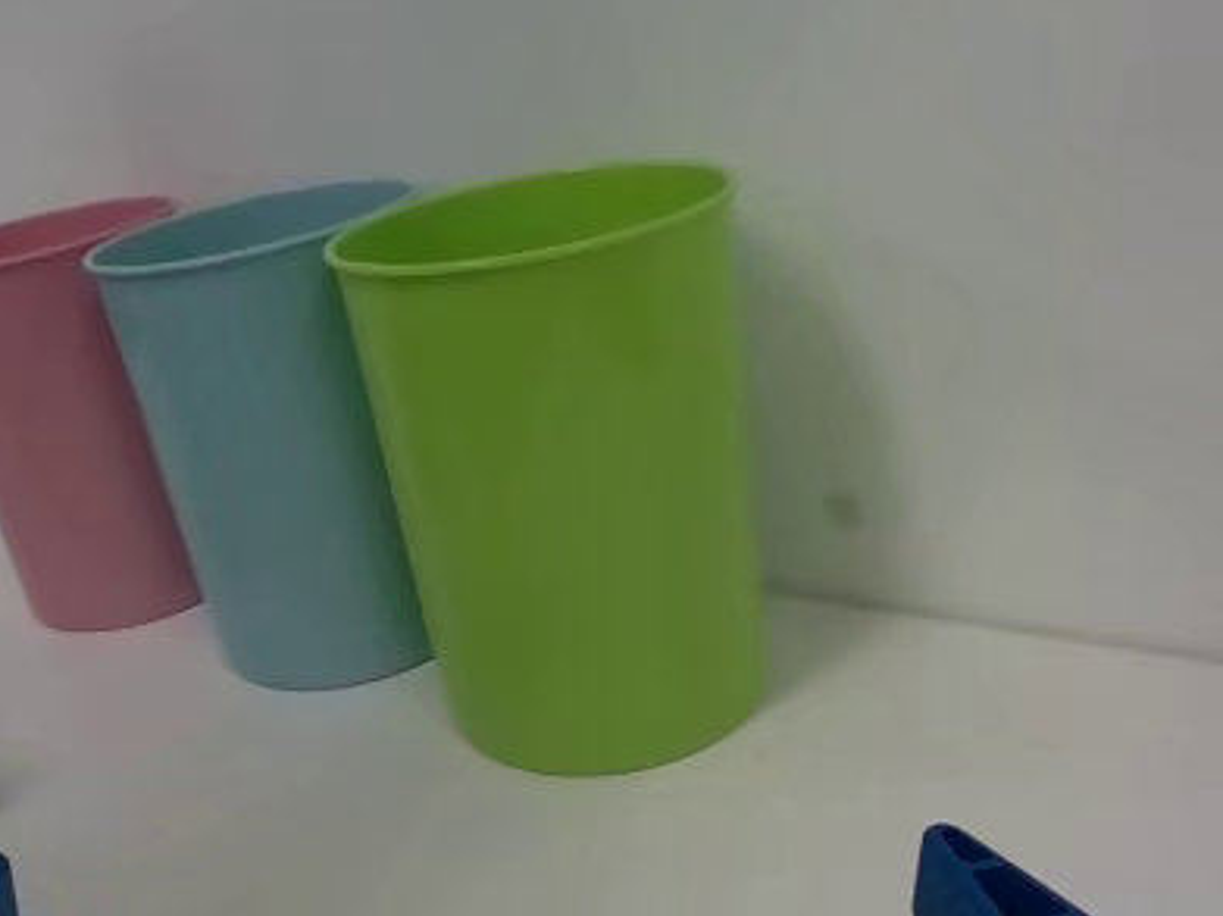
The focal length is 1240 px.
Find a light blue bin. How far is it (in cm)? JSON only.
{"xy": [239, 354], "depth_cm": 53.8}
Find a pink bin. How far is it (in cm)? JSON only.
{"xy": [32, 370], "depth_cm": 64.9}
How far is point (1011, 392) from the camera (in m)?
0.510
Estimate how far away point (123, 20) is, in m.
0.714
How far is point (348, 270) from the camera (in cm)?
45.9
